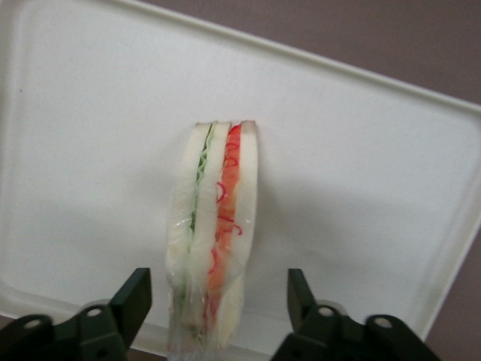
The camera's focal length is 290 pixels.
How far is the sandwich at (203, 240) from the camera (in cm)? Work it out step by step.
Real size ≈ 4.7 cm
Opposite edges: (168, 237), (251, 244)
Apparent size = √((251 - 168)² + (244 - 237)²) = 83 px
Depth = focal length × real size / apparent size = 290 × 4.7 / 83 = 16.4 cm
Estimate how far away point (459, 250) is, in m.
0.238
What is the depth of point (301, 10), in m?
0.204
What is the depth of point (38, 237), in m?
0.242
